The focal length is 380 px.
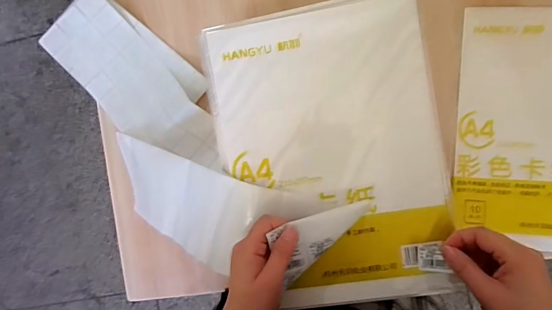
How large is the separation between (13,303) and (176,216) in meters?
1.337

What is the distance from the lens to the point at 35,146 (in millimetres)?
1379

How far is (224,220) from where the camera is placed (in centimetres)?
40.0

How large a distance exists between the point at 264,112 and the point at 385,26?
5.71 inches

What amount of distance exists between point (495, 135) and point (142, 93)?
450 millimetres

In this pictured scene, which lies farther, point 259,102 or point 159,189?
point 159,189

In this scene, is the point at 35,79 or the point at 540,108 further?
the point at 35,79

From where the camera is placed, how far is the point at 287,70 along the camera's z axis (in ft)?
1.267

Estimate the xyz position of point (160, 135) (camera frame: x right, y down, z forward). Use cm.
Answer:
(-14.8, -2.5, 47.9)

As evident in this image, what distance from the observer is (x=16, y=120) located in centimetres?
134.7

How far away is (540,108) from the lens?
18.28 inches

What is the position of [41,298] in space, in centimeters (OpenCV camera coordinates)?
(-84.6, 51.6, 134.6)

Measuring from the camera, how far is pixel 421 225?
0.380 meters

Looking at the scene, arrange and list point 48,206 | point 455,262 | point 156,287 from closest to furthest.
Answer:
point 455,262
point 156,287
point 48,206

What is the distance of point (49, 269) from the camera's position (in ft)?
4.483

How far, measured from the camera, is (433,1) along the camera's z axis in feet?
1.533

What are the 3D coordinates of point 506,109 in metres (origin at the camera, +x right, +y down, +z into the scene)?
(0.281, -0.056, 0.466)

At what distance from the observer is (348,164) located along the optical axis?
0.391m

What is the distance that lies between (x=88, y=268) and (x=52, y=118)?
0.572 meters

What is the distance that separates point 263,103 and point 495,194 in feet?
1.030

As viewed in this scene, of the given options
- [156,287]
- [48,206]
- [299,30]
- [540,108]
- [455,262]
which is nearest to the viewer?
[455,262]

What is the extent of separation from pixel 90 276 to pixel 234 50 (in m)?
1.326

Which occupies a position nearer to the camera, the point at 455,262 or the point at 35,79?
the point at 455,262
